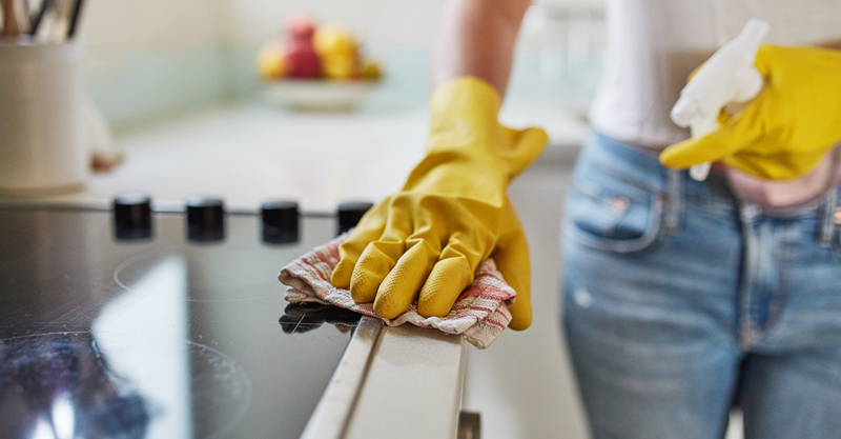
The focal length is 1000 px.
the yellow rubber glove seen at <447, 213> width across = 4.2 in.
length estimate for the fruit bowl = 8.1 in.
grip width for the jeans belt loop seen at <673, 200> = 0.5 in.
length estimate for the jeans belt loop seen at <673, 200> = 2.5 in.
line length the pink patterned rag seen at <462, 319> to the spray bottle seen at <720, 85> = 12.5 in.
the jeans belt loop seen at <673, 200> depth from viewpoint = 39.7 in.
